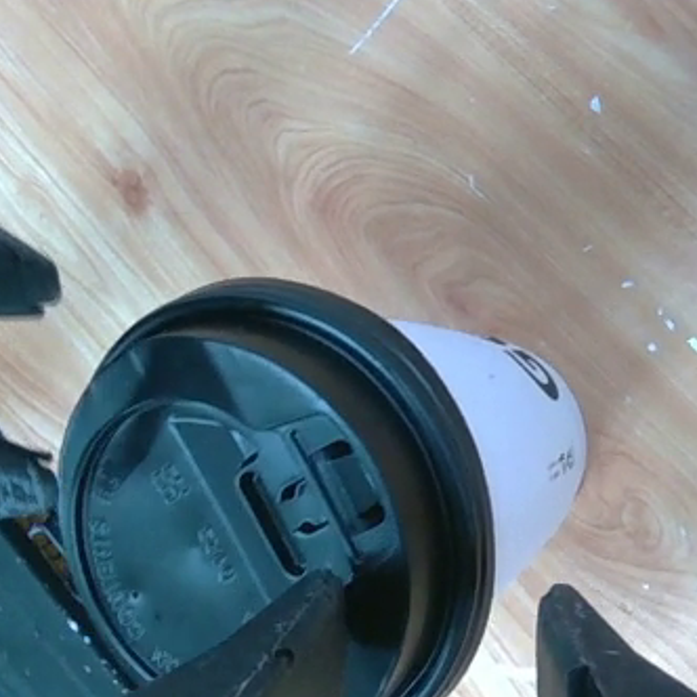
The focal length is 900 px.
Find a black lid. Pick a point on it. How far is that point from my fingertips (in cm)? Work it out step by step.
Where the fingertips would meet: pixel (437, 593), depth ~ 14.9 cm
Black lid: pixel (269, 452), depth ~ 15.1 cm
Forward = object depth - fingertip depth = 15.1 - 14.9 = 0.2 cm
Right of the fingertips ~ -2.8 cm
Down from the fingertips ~ -2.3 cm
Total distance = sqrt(forward**2 + right**2 + down**2) = sqrt(0.2**2 + (-2.8)**2 + (-2.3)**2) = 3.6 cm
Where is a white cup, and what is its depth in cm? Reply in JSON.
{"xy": [511, 393], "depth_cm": 19.8}
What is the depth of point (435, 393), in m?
0.151
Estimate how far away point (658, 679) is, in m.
0.098
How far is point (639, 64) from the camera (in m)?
0.230
